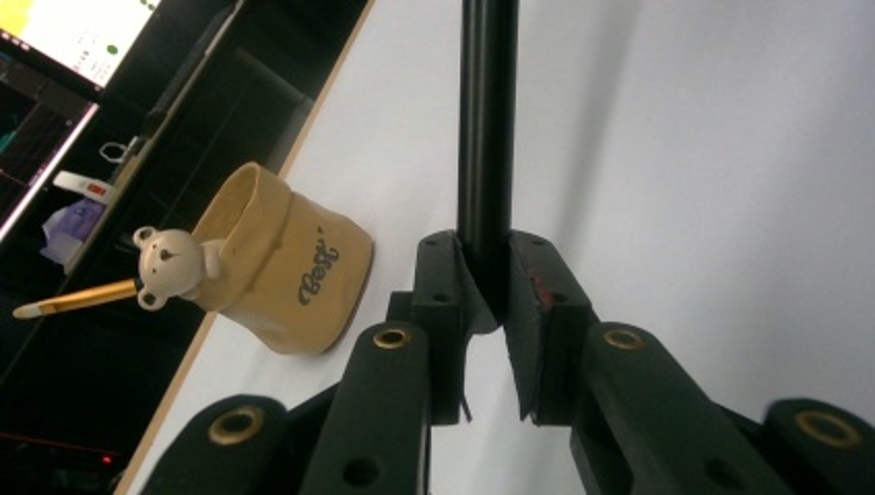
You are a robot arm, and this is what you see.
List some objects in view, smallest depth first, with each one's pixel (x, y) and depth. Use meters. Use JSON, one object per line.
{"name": "beige bear cup", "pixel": [294, 271], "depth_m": 0.217}
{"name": "purple plastic bag", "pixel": [69, 227], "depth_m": 1.017}
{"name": "white plastic object", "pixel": [98, 190], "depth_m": 1.065}
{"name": "computer monitor", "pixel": [40, 118], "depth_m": 1.272}
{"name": "computer monitor", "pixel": [85, 40], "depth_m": 1.277}

